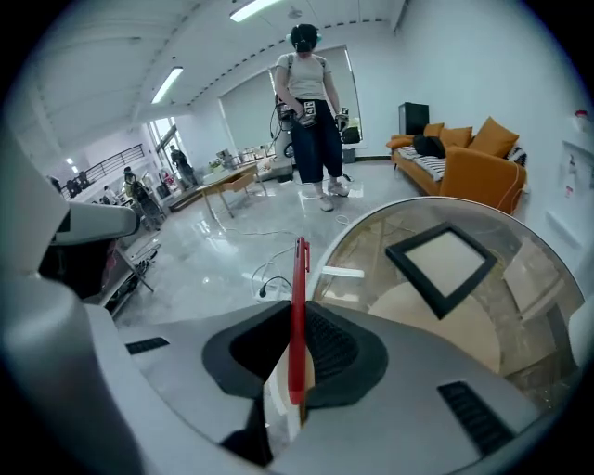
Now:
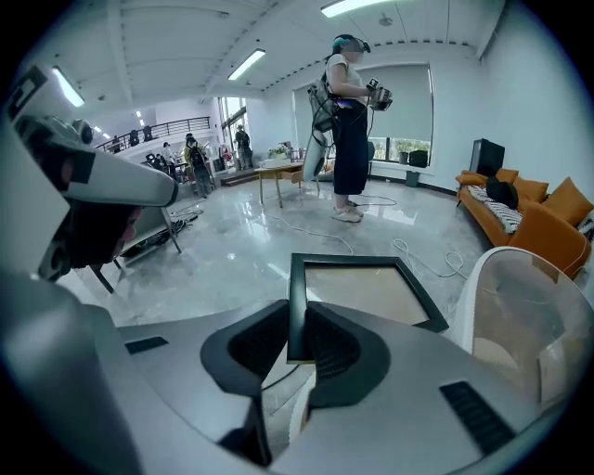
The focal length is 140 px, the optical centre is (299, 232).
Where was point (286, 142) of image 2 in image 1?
[223, 150]
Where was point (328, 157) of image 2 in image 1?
[267, 155]
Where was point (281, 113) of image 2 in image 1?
[212, 122]
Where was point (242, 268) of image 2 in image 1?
[212, 285]
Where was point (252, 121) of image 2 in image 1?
[186, 138]
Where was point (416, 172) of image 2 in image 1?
[351, 148]
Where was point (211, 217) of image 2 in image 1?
[170, 247]
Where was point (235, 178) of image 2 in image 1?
[182, 201]
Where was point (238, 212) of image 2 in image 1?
[196, 233]
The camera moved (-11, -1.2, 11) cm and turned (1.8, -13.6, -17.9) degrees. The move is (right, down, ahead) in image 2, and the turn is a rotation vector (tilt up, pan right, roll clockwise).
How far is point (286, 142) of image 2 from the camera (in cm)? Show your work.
In image 1: (223, 150)
Lens distortion: too large to triangulate
Estimated depth: about 378.9 cm
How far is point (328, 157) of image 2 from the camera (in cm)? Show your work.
In image 1: (267, 155)
Lens distortion: too large to triangulate
Estimated depth: about 346.7 cm
